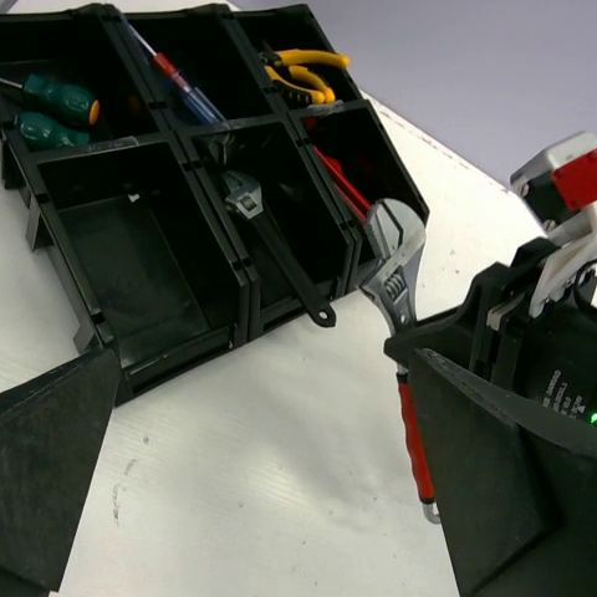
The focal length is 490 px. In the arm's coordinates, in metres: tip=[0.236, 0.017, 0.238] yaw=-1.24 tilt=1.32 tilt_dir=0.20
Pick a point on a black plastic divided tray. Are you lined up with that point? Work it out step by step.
Black plastic divided tray: at (147, 266)
Going straight down, the gripper lands at: (117, 447)
Error right in the picture ≈ 0.006 m
Error up in the picture ≈ 0.151 m
Picture right, in the arm's axes = (cos(yaw), sin(yaw)) = (cos(-1.24), sin(-1.24)) = (0.325, -0.946)
Picture up, in the arm's axes = (-sin(yaw), cos(yaw)) = (0.946, 0.325)
Move = error right · picture right + error up · picture up = 0.006 · (0.325, -0.946) + 0.151 · (0.946, 0.325) = (0.145, 0.043) m
Target = tip + move = (0.236, 0.017) + (0.145, 0.043) = (0.381, 0.060) m
Length of the move = √(0.145² + 0.043²) = 0.151 m
Lined up (within 0.02 m)? 0.151 ≥ 0.02, so no
